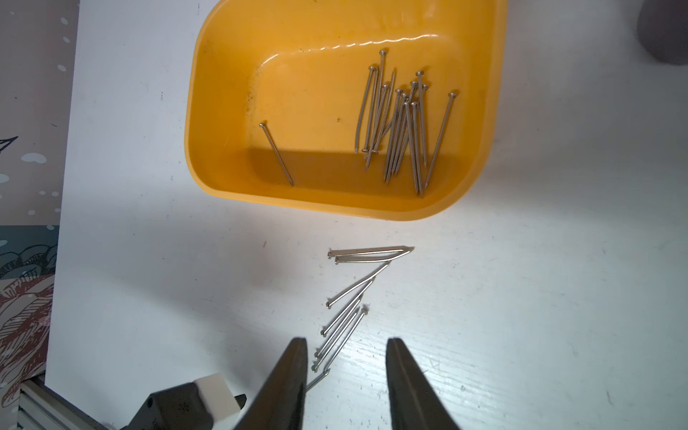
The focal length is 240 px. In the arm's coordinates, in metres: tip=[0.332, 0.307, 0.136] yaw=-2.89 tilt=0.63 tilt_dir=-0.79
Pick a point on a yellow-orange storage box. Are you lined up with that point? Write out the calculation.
Yellow-orange storage box: pixel (215, 129)
Where the gripper would land if lowered vertically: (395, 284)
Gap right in the picture ≈ -0.166 m
Gap up in the picture ≈ 0.136 m
Picture right, in the arm's axes = (cos(yaw), sin(yaw)) = (cos(-2.89), sin(-2.89)) = (-0.969, -0.249)
Picture up, in the arm's axes = (-sin(yaw), cos(yaw)) = (0.249, -0.969)
Move = gap right * picture right + gap up * picture up = -0.166 * (-0.969, -0.249) + 0.136 * (0.249, -0.969) = (0.195, -0.090) m
Goal = tip + move = (0.332, 0.307) + (0.195, -0.090) = (0.527, 0.217) m
Length of the move = sqrt(0.195^2 + (-0.090)^2) = 0.215 m
Lined up (within 0.02 m)? 0.215 >= 0.02, so no
